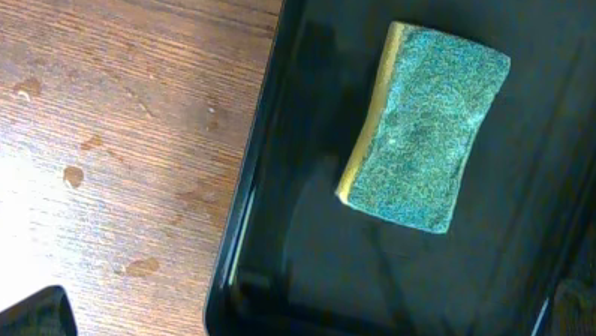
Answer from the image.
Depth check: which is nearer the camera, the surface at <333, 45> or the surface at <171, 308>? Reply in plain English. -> I'd say the surface at <333, 45>.
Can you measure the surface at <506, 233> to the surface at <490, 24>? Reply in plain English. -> About 114 mm apart.
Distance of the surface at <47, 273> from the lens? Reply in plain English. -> It's about 283 mm away.
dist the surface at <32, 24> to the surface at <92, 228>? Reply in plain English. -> Roughly 112 mm.
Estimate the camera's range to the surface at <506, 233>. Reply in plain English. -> 269 mm or so.
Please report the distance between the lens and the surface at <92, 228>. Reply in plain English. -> 275 mm.
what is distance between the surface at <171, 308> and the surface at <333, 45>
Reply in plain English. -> About 173 mm, straight-line.
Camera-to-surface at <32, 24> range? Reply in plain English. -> That's 248 mm.
